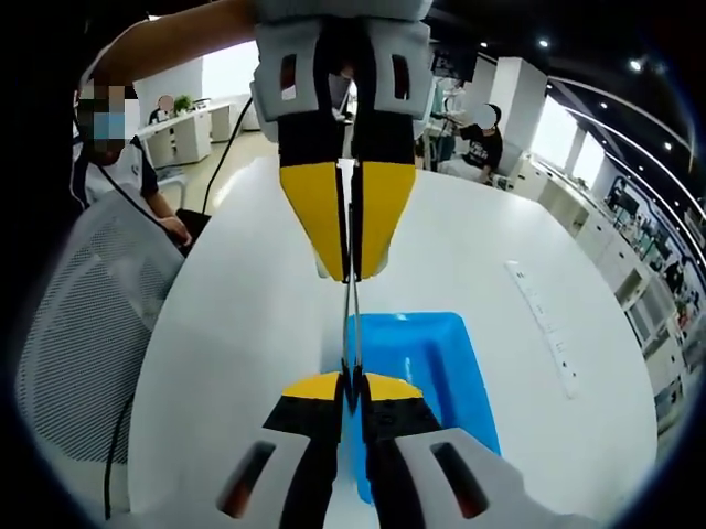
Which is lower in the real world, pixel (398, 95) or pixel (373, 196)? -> pixel (373, 196)
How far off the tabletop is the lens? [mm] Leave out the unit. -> 230
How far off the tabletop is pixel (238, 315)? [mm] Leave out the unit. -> 0
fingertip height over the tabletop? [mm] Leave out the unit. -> 99
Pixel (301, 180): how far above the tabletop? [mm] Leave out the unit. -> 195
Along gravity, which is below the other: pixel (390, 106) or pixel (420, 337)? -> pixel (420, 337)
